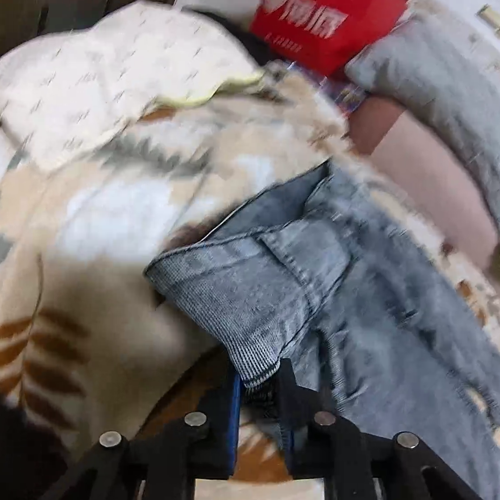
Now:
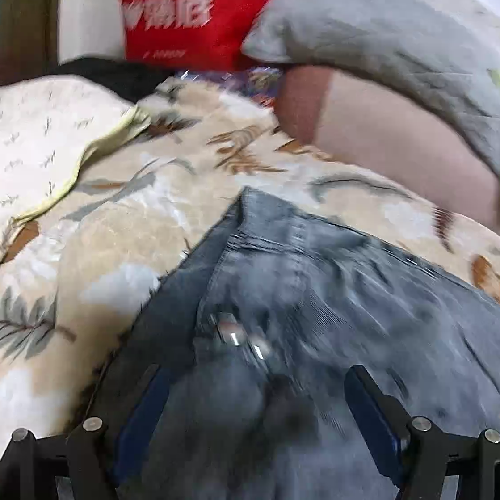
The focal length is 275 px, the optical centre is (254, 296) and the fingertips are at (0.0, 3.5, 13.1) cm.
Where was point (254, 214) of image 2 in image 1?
[334, 176]
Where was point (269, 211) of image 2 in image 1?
[342, 180]
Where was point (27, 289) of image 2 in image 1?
[165, 144]
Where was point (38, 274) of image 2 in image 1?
[176, 141]
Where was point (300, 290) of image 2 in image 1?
[354, 237]
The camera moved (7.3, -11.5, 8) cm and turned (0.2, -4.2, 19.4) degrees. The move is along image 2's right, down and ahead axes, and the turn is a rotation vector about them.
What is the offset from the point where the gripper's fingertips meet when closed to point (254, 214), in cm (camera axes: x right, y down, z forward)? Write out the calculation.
In image 1: (334, 176)
Lens distortion: too large to triangulate
Depth by eye ≈ 25.8 cm
Right of the camera ≈ -0.1 cm
Down from the camera ≈ -8.0 cm
From the fingertips = (right, down, depth) - fingertips = (-0.1, -8.0, 25.8) - (0.0, 3.5, 13.1) = (-0.1, -11.5, 12.7) cm
Would closing now pinch that exact spot? no
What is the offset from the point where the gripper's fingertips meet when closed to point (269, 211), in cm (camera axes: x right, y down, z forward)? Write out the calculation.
In image 1: (342, 180)
Lens distortion: too large to triangulate
Depth by eye ≈ 26.6 cm
Right of the camera ≈ 1.5 cm
Down from the camera ≈ -8.5 cm
From the fingertips = (right, down, depth) - fingertips = (1.5, -8.5, 26.6) - (0.0, 3.5, 13.1) = (1.5, -12.0, 13.5) cm
Would closing now pinch that exact spot? no
